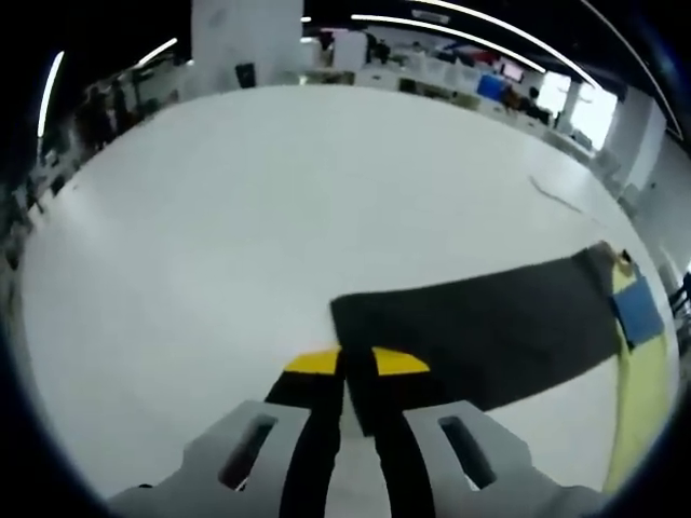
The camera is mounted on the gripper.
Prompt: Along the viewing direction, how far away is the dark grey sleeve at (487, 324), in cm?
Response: Estimated at 13.2 centimetres.

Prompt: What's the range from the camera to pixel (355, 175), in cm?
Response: About 24.4 centimetres from the camera.

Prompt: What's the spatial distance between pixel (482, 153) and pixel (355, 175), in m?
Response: They're about 0.276 metres apart.

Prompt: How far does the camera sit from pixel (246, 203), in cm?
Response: The depth is 20.1 centimetres.

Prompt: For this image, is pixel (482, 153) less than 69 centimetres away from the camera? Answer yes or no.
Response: yes

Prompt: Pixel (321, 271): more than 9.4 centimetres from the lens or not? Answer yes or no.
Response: yes

